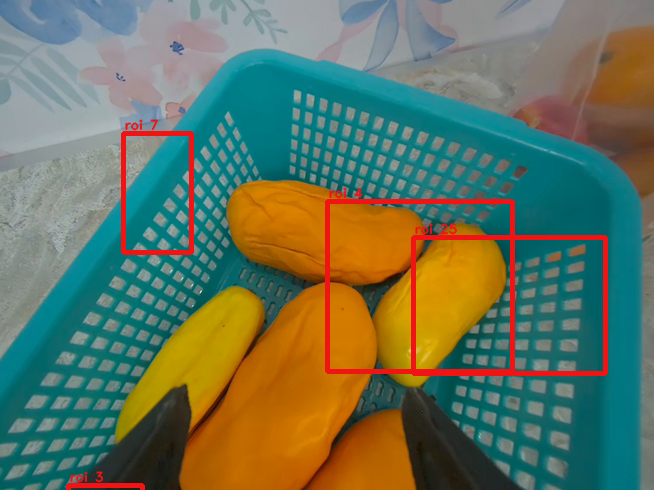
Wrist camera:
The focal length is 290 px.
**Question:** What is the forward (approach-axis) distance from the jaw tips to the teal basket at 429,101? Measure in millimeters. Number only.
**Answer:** 144

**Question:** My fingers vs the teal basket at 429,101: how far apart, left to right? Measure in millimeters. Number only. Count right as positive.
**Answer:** 86

